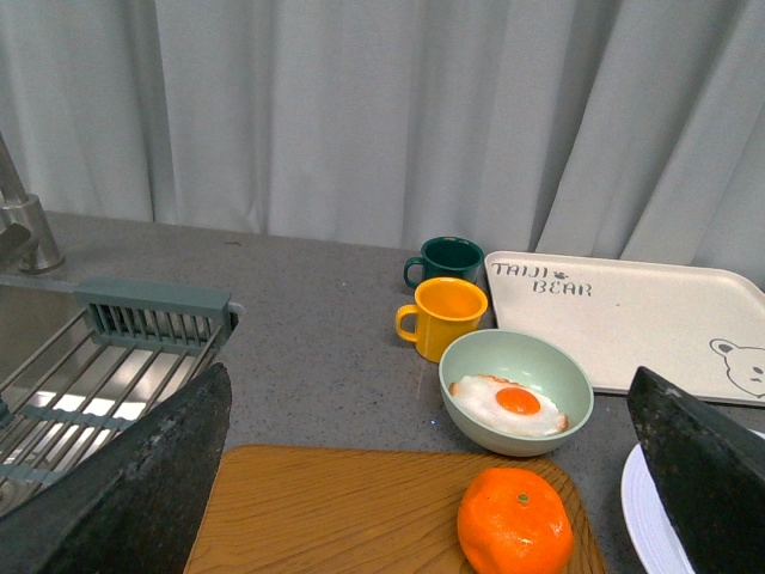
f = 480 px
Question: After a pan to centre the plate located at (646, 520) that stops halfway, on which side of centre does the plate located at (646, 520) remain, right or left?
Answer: Right.

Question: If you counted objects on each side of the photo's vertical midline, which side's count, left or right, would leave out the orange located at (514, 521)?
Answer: Left.

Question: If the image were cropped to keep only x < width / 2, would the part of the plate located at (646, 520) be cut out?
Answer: Yes.

